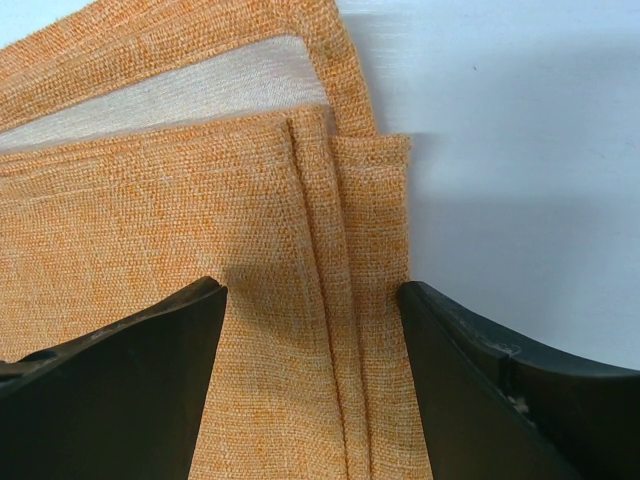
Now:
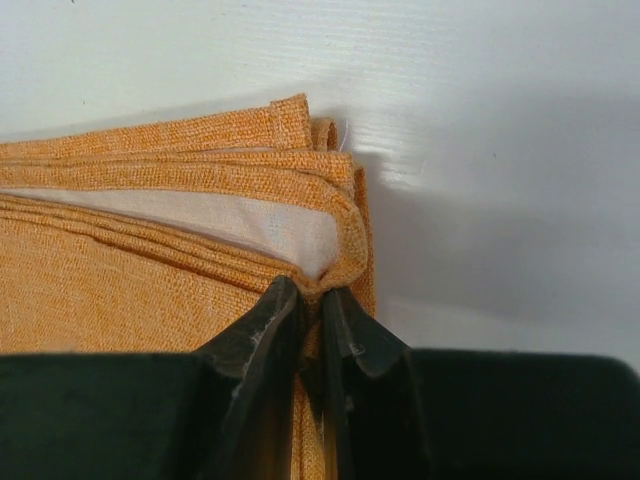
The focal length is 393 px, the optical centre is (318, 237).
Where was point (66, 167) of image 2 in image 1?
out of view
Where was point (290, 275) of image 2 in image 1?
moved
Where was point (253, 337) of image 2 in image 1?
on the gripper
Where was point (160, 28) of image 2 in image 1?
out of view
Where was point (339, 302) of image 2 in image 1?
on the gripper
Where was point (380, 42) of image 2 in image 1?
out of view
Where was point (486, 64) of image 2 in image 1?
out of view
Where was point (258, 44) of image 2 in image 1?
out of view
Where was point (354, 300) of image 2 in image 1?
on the gripper
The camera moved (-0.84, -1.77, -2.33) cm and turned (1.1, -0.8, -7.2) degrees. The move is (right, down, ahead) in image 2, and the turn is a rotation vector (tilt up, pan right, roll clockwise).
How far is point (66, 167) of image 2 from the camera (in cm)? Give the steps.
In image 1: out of view, so can't triangulate
Estimated depth ~ 18.3 cm
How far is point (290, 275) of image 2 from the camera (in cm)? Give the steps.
In image 1: it moved, so can't triangulate
Estimated depth ~ 14.3 cm
